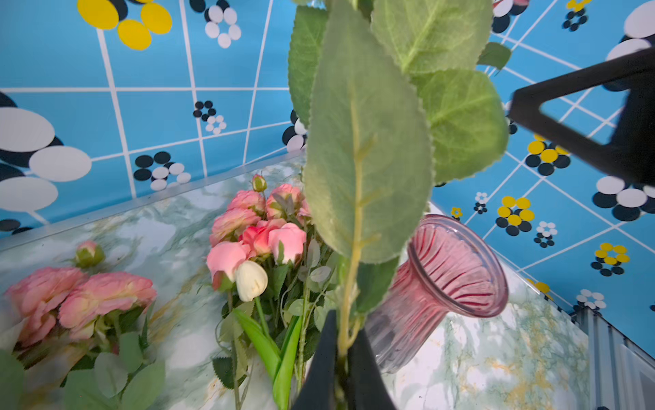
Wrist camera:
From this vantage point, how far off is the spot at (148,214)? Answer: About 389 millimetres
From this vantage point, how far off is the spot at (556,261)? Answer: About 545 millimetres
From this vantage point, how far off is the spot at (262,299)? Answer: About 306 millimetres
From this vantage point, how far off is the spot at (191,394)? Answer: About 260 millimetres
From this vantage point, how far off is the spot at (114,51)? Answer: About 301 millimetres
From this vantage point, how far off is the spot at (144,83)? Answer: About 343 millimetres
